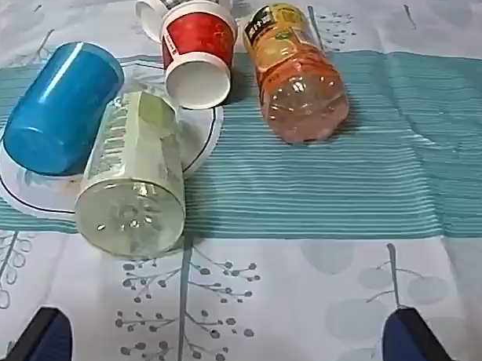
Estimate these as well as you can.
From the camera's viewpoint, should the red paper cup seen at (x=196, y=49) be moved right or left to close the sideways gap to the orange juice bottle seen at (x=297, y=72)?
Right.

After the green-label bottle seen at (x=136, y=174) and the blue plastic cup seen at (x=63, y=107) trade places, the blue plastic cup seen at (x=63, y=107) ends up on which side of where it started in the image, left or right?
Right.

Which of the red paper cup seen at (x=196, y=49) or the blue plastic cup seen at (x=63, y=107) has the larger y coordinate if y increases downward in the image?
The blue plastic cup.

When shrinking the frame from the right edge only, which survives the crop longest, the blue plastic cup seen at (x=63, y=107) or the green-label bottle seen at (x=136, y=174)?
The blue plastic cup.

If the orange juice bottle seen at (x=297, y=72) were nudged slightly rightward in the image, would it get farther sideways from the red paper cup seen at (x=196, y=49)?
Yes.

